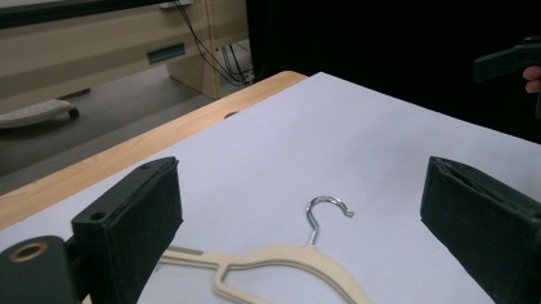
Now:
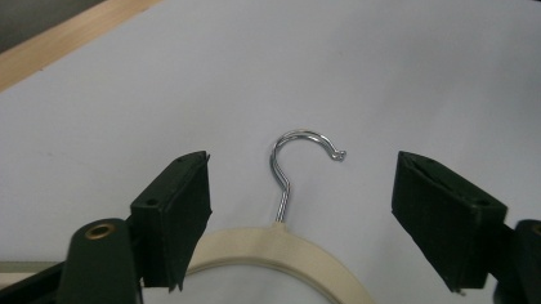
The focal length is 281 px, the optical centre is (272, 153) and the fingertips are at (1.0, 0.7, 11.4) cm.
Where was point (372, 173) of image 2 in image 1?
[371, 226]
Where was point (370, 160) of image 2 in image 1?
[370, 218]
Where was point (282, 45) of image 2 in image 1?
[319, 144]
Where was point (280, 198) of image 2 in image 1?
[311, 233]
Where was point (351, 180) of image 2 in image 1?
[356, 229]
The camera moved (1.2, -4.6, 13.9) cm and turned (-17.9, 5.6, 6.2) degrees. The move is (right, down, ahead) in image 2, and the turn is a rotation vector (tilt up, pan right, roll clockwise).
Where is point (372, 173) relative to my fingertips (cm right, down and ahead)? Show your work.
Same point in image 1: (371, 226)
Lens distortion: small
With the camera's turn undone = (371, 226) rotated by (17.9, -5.6, -6.2) degrees = (341, 127)
Shift in y = 127 - 173 = -46 px
Pixels from centre = 127 - 153 = -26 px
Depth = (focal length × move down - pixels from centre × move ahead) / shift = (281 × (-4.6) - (-26) × 13.9) / (-46) = (-1292.6 - (-361.4)) / (-46) = -931.2 / (-46) = 20.2 cm
Right of the camera = (x - centre x) × depth / focal length = (372 - 272) × 20.2 / 281 = 7.2 cm
Down from the camera = (y - centre y) × depth / focal length = (173 - 153) × 20.2 / 281 = 1.4 cm
Offset = (right, down, depth) - fingertips = (7.2, 1.4, 20.2) - (1.0, 0.7, 11.4) = (6.2, 0.7, 8.8) cm
Between the fingers? no
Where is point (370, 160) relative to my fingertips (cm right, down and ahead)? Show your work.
Same point in image 1: (370, 218)
Lens distortion: small
With the camera's turn undone = (370, 218) rotated by (17.9, -5.6, -6.2) degrees = (340, 120)
Shift in y = 120 - 160 = -40 px
Pixels from centre = 120 - 153 = -33 px
Depth = (focal length × move down - pixels from centre × move ahead) / shift = (281 × (-4.6) - (-33) × 13.9) / (-40) = (-1292.6 - (-458.7)) / (-40) = -833.9 / (-40) = 20.8 cm
Right of the camera = (x - centre x) × depth / focal length = (370 - 272) × 20.8 / 281 = 7.3 cm
Down from the camera = (y - centre y) × depth / focal length = (160 - 153) × 20.8 / 281 = 0.5 cm
Offset = (right, down, depth) - fingertips = (7.3, 0.5, 20.8) - (1.0, 0.7, 11.4) = (6.3, -0.2, 9.4) cm
Between the fingers? no
